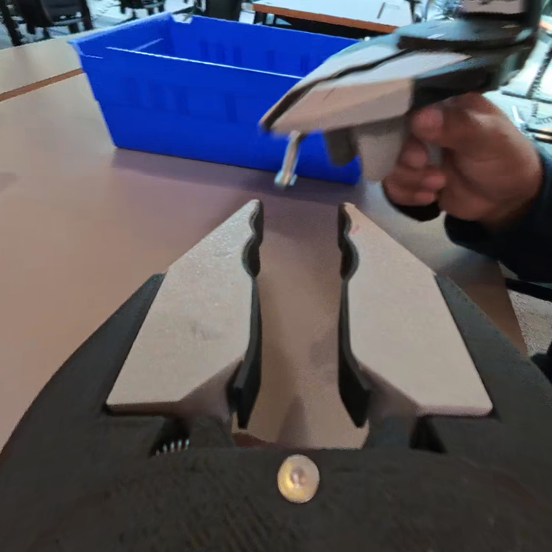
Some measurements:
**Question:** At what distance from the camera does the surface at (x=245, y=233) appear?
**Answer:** I'd estimate 4.4 in.

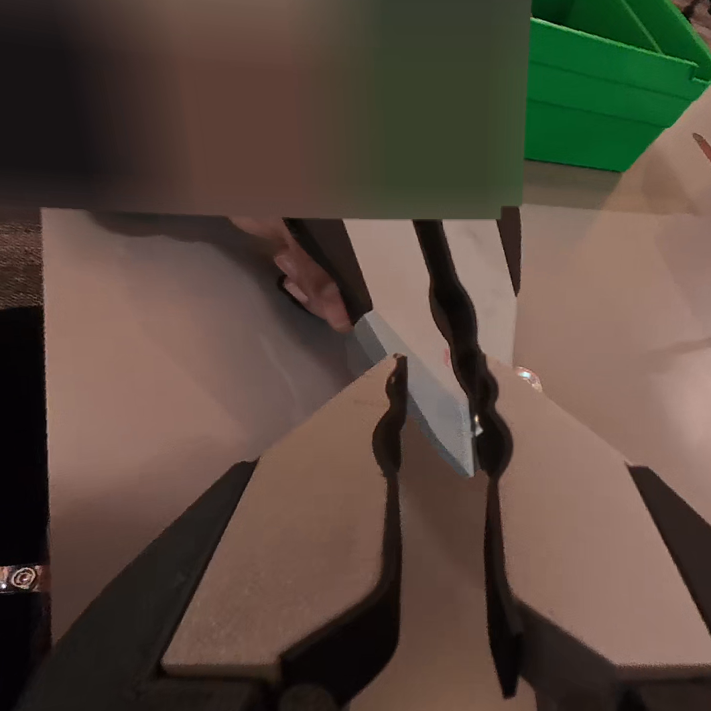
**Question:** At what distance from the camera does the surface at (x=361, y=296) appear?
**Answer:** I'd estimate 6.8 in.

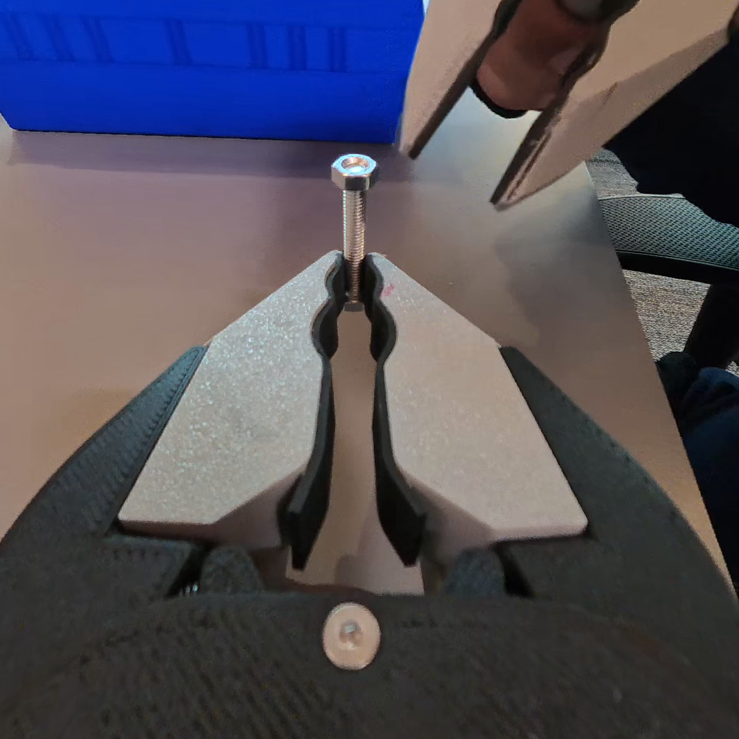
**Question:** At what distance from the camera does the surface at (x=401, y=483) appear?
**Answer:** I'd estimate 2.9 in.

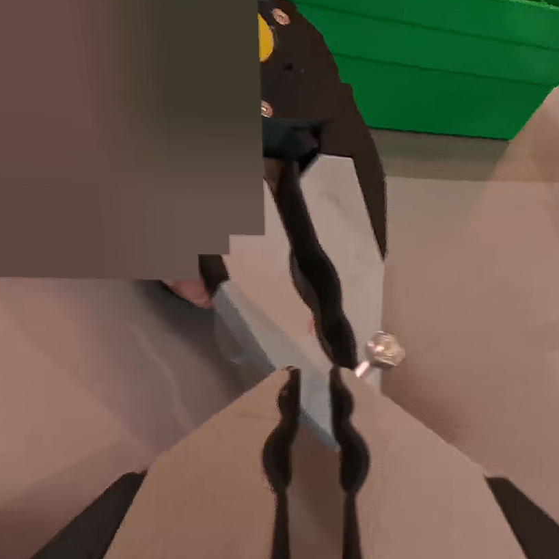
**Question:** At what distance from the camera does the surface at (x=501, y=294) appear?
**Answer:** I'd estimate 14.4 in.

